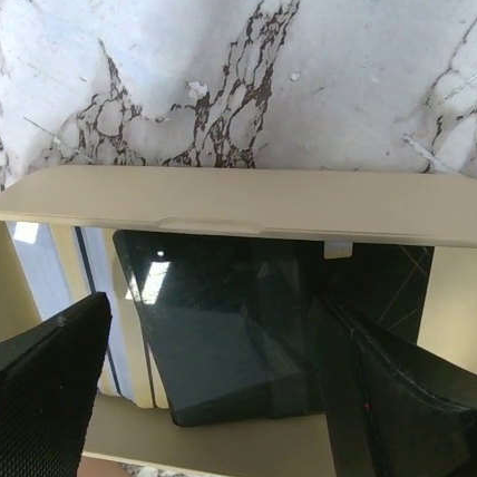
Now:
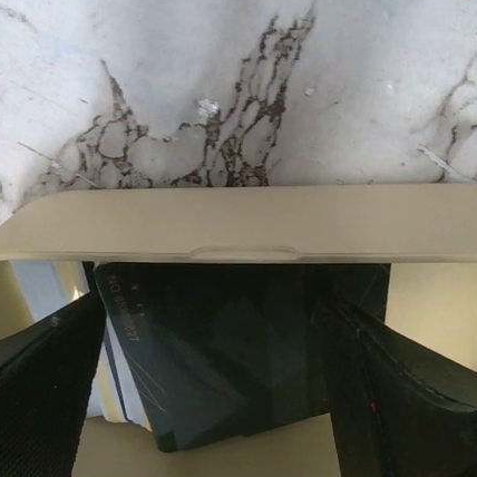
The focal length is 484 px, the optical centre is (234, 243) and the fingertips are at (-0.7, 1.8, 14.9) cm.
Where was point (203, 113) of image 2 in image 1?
[193, 94]
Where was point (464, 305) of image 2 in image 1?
[451, 303]
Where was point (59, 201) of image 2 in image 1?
[55, 171]
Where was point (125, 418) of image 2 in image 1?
[118, 392]
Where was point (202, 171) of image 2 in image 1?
[192, 152]
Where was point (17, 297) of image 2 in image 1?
[11, 256]
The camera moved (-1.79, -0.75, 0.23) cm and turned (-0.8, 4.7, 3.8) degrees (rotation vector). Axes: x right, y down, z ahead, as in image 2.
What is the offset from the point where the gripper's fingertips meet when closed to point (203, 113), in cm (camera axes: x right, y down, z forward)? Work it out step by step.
In image 1: (193, 94)
Lens distortion: small
Corrected for the turn = (193, 94) rotated by (0.8, -4.7, -3.8) degrees = (142, 89)
Shift in x = 142 - 203 = -61 px
Pixels from centre = 142 - 234 = -92 px
Depth = (focal length × move right - pixels from centre × move ahead) / shift = (484 × (-1.79) - (-92) × 0.23) / (-61) = (-866.36 - (-21.16)) / (-61) = -845.2 / (-61) = 13.9 cm
Right of the camera = (x - centre x) × depth / focal length = (203 - 234) × 13.9 / 484 = -0.9 cm
Down from the camera = (y - centre y) × depth / focal length = (113 - 243) × 13.9 / 484 = -3.7 cm
From the fingertips = (right, down, depth) - fingertips = (-0.9, -3.7, 13.9) - (-0.7, 1.8, 14.9) = (-0.2, -5.5, -1.0) cm
Is that point where the fingertips would close? no
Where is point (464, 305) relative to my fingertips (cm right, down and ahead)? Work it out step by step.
In image 1: (451, 303)
Lens distortion: small
Corrected for the turn = (451, 303) rotated by (0.8, -4.7, -3.8) degrees = (408, 282)
Shift in x = 408 - 464 = -56 px
Pixels from centre = 408 - 234 = 174 px
Depth = (focal length × move right - pixels from centre × move ahead) / shift = (484 × (-1.79) - 174 × 0.23) / (-56) = (-866.36 - 40.02) / (-56) = -906.38 / (-56) = 16.2 cm
Right of the camera = (x - centre x) × depth / focal length = (464 - 234) × 16.2 / 484 = 7.7 cm
Down from the camera = (y - centre y) × depth / focal length = (305 - 243) × 16.2 / 484 = 2.1 cm
From the fingertips = (right, down, depth) - fingertips = (7.7, 2.1, 16.2) - (-0.7, 1.8, 14.9) = (8.4, 0.3, 1.3) cm
Is that point where the fingertips would close? no
